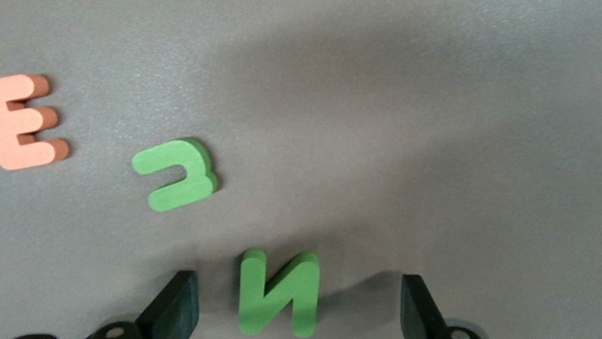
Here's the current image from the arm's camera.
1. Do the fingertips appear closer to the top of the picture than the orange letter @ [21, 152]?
no
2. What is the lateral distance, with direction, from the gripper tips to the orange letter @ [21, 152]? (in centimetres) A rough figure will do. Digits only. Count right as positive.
-9
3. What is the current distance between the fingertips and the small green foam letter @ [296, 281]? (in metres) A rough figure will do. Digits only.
0.02
